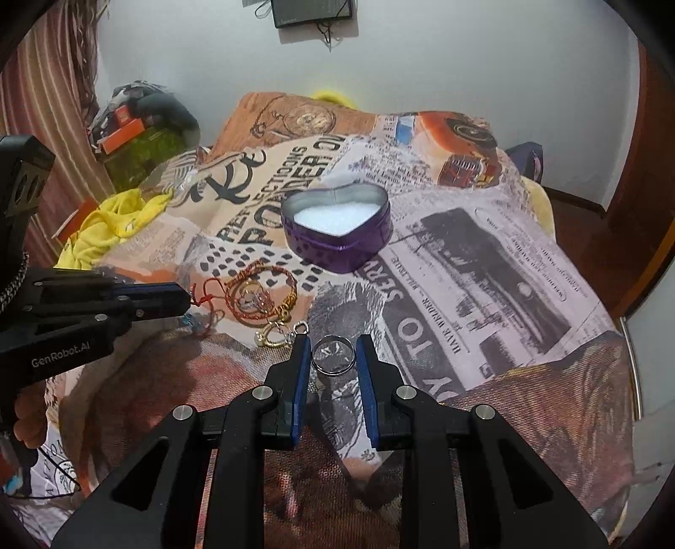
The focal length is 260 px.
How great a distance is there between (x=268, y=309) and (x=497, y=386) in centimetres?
16.3

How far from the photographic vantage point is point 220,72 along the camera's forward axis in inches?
43.07

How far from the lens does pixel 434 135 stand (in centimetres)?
53.5

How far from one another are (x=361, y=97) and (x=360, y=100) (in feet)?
0.062

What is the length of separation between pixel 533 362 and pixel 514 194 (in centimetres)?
33.5

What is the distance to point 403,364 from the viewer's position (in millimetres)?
143

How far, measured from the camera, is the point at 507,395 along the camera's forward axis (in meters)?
0.110

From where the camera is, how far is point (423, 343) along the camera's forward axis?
0.483 ft

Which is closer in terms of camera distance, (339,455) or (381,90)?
(339,455)

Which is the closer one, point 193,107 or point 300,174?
point 300,174

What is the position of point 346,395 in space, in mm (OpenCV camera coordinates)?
(10, 65, 137)

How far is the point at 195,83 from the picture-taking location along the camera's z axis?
114.1 centimetres

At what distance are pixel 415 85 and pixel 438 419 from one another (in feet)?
4.868

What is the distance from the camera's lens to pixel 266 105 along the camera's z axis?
1.907 ft

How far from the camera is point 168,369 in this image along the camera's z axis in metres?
0.144

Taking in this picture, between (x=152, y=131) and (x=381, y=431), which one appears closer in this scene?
(x=381, y=431)

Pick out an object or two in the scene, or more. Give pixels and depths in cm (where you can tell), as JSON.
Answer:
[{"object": "silver ring", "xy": [333, 354]}, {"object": "cluttered bag", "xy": [139, 131], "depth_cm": 103.9}]

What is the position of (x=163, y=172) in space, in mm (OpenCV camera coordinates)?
(-760, -491, 951)
